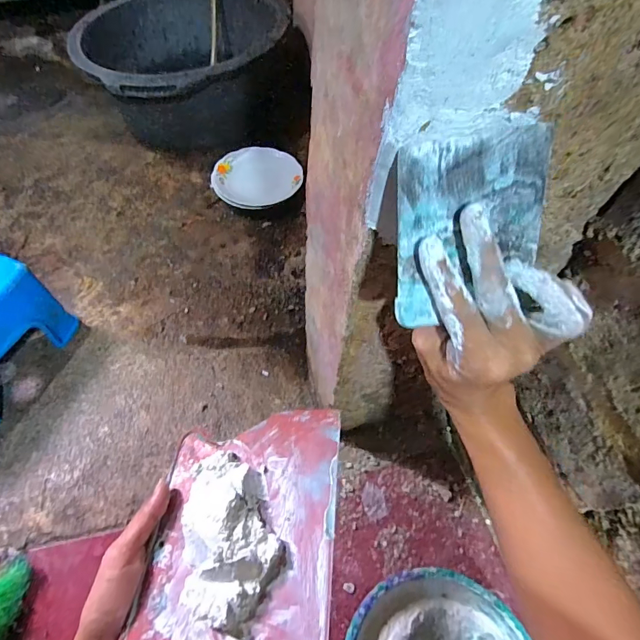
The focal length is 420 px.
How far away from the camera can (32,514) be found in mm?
547

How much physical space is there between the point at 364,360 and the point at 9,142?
1.239 meters

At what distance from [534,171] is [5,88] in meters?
1.580

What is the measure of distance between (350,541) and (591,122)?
53.6 centimetres

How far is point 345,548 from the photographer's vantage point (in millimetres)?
573

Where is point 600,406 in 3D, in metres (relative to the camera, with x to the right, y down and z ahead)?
(0.228, 0.070, 0.377)

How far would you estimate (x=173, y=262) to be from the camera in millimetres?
855

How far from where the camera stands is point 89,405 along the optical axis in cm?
64.7

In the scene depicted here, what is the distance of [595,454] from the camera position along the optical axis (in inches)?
15.58

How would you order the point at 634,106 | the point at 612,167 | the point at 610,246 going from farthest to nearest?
the point at 610,246, the point at 612,167, the point at 634,106

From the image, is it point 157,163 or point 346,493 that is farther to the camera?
point 157,163

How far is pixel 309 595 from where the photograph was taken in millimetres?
277

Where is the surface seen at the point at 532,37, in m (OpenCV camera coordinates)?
(0.086, -0.117, 0.178)

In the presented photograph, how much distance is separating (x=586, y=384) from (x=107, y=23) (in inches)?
53.07

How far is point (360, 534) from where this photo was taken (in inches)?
22.90

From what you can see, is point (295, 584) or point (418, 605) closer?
point (295, 584)

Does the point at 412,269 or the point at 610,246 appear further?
the point at 610,246

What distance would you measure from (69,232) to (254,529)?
0.859m

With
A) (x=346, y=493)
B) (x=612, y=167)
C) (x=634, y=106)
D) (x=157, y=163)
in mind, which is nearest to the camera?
(x=634, y=106)

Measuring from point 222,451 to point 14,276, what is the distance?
0.502 metres

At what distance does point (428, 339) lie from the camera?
27.9 cm

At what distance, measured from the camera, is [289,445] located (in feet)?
1.119

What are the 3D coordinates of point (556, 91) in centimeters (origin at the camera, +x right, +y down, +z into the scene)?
(10.8, -10.7, 20.2)
